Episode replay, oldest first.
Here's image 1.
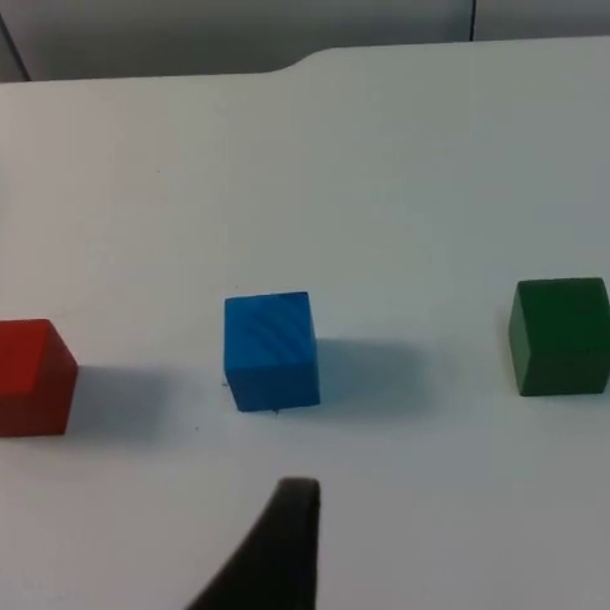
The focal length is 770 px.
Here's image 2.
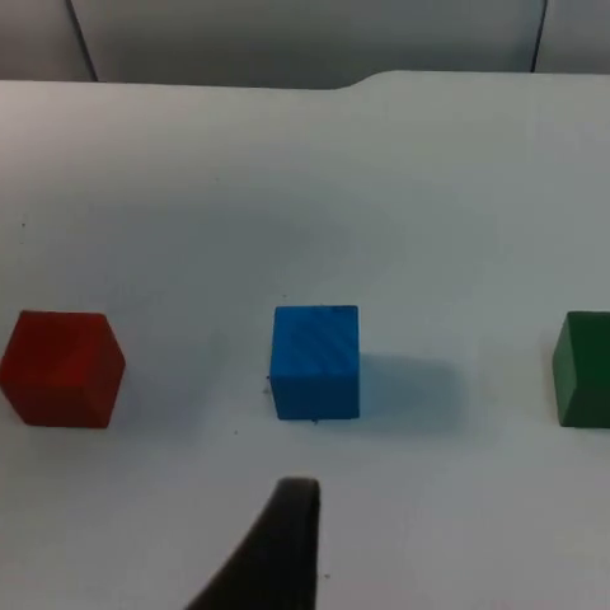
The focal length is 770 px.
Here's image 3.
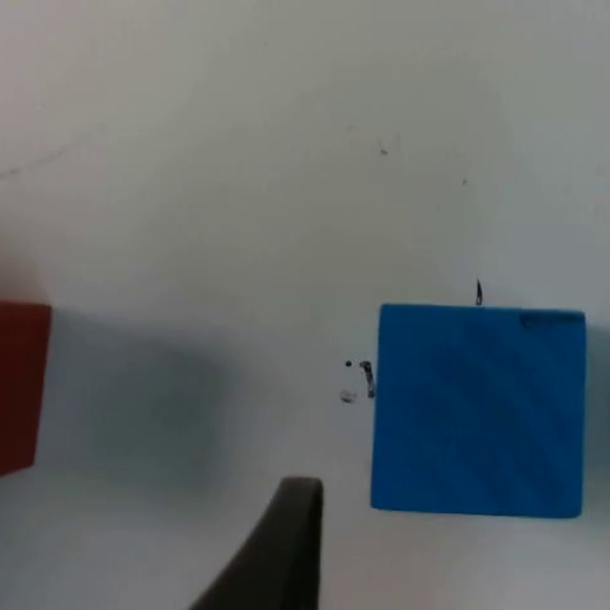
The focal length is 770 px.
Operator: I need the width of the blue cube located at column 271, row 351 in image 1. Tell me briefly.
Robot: Maybe 5.1 centimeters.
